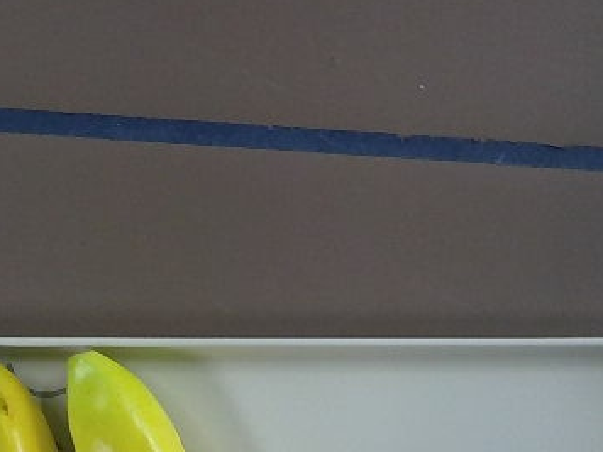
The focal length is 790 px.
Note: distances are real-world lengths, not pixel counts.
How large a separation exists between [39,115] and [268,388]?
14.4 cm

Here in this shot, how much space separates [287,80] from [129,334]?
121 mm

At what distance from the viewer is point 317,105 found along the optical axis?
1.064ft

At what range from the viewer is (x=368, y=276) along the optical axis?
0.321 m

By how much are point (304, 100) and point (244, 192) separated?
0.147 feet

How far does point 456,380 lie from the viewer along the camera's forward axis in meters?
0.318

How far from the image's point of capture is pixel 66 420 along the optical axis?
0.309 metres

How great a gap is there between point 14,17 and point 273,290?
153 millimetres

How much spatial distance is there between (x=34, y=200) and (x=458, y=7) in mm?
190

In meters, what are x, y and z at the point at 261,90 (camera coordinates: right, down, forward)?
(-0.016, -0.055, 0.324)

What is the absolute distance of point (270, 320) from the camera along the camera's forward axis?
31.8cm

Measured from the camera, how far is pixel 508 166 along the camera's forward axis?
1.070 feet

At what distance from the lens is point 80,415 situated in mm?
285

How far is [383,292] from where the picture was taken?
1.052 ft

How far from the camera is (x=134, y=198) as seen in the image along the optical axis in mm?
319

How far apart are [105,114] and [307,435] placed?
15.4 cm

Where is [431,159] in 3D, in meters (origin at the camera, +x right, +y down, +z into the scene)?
(0.053, -0.027, 0.325)

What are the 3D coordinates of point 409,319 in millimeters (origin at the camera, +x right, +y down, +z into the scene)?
(44, 38, 320)
